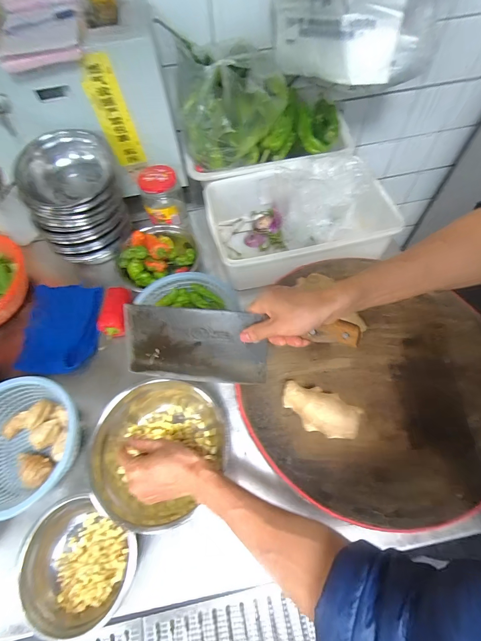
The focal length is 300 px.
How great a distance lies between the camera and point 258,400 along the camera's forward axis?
464 millimetres

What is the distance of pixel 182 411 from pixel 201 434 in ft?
0.177

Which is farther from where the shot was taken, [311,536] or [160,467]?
[160,467]

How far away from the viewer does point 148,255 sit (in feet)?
2.121

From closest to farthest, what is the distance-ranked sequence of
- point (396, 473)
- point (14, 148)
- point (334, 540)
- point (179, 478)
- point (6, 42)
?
point (334, 540) → point (179, 478) → point (396, 473) → point (6, 42) → point (14, 148)

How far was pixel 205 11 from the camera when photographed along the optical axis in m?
0.675

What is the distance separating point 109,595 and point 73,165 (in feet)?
2.402

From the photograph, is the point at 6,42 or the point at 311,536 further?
the point at 6,42

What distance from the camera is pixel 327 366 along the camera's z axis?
1.592 ft

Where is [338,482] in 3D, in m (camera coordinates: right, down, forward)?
(0.134, 0.222, 0.412)

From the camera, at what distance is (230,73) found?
559 millimetres

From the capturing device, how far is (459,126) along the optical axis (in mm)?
1030

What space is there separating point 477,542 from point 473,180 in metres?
1.294

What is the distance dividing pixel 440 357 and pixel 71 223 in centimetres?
70.2

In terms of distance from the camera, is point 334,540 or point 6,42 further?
point 6,42

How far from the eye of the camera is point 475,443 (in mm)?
421

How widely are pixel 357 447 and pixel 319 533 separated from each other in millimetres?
180

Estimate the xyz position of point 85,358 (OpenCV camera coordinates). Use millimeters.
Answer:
(-303, 74, 587)

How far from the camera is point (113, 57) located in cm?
50.9

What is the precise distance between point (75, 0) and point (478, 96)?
1137 millimetres

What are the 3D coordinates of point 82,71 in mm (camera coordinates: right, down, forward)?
(-271, -428, 516)

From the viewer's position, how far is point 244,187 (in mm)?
685

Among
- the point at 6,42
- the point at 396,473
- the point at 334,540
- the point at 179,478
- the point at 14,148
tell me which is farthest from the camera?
the point at 14,148
